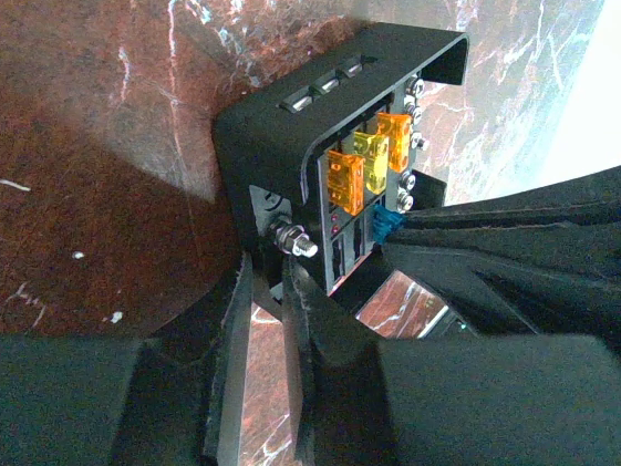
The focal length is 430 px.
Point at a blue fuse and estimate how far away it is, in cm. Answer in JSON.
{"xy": [389, 221], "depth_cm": 15.4}
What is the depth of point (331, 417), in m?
0.054
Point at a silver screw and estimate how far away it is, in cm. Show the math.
Pixel: (292, 240)
Endpoints: (275, 221), (310, 257)
Apparent size = sqrt((310 - 275)^2 + (257 - 221)^2) = 50 px
Real size: about 1.5 cm
Distance from the camera = focal length * real size / apparent size = 430 * 1.5 / 50 = 12.9 cm
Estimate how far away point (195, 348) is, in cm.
7.1
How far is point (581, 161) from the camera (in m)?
0.553
